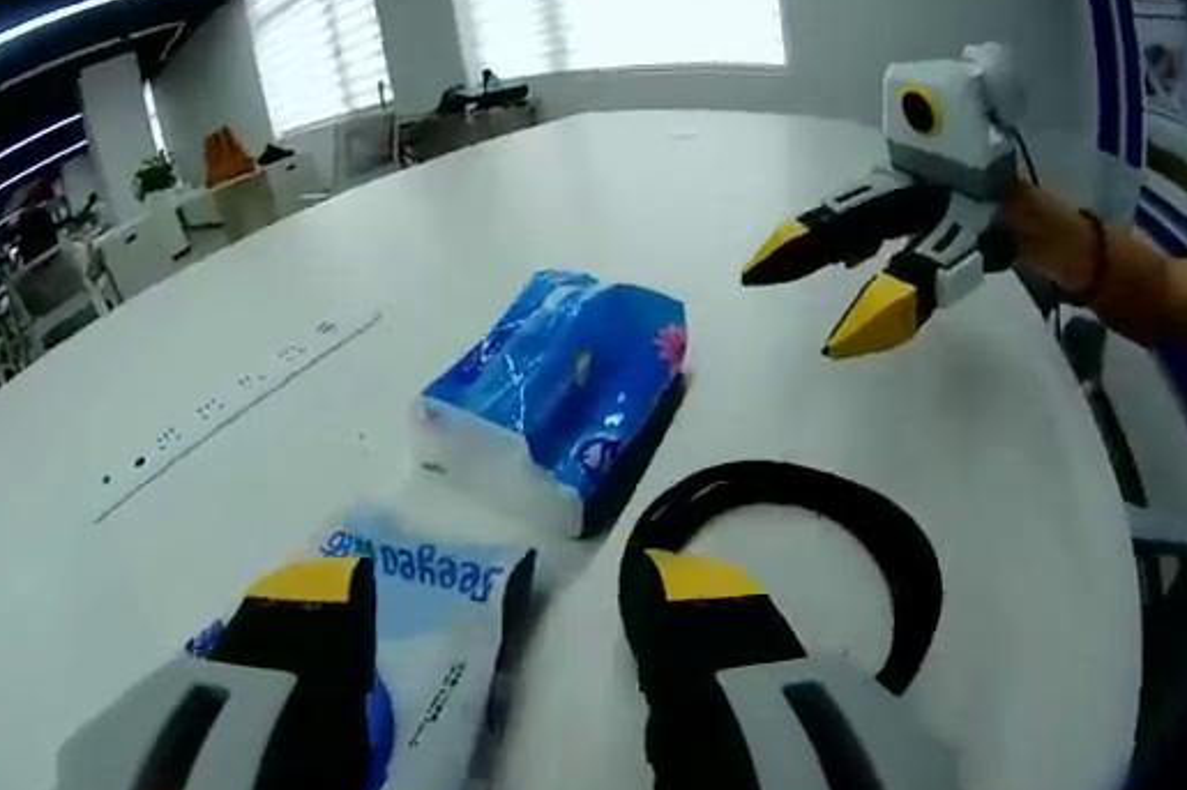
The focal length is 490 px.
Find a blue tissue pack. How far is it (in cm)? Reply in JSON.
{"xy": [549, 415], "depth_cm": 19.3}
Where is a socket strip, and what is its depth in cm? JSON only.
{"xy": [303, 355], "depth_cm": 36.6}
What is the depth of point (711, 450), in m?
0.222
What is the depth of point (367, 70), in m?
3.254
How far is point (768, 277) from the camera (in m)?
0.214
